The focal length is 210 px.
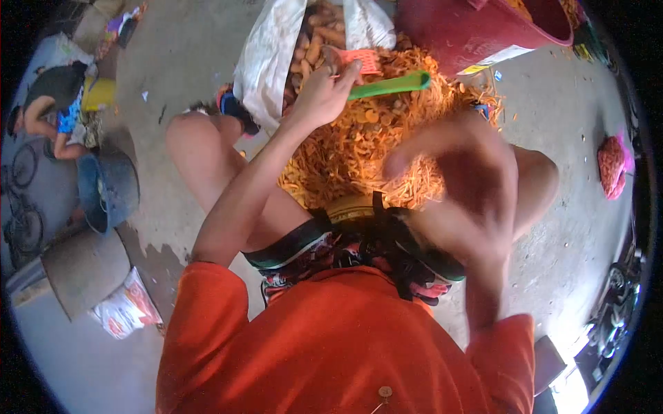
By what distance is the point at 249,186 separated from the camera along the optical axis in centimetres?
26.7

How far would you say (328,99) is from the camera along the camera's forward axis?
0.265 m

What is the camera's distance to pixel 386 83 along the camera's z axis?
0.257 metres

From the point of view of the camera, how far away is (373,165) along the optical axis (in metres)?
0.583

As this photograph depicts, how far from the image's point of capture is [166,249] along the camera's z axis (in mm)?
1033

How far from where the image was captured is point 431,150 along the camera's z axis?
10.0cm

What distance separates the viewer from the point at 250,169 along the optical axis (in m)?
0.271

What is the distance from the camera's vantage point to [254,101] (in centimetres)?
46.0

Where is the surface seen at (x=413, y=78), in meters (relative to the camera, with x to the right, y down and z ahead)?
(0.127, -0.181, 0.240)

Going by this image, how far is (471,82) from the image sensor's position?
22.25 inches
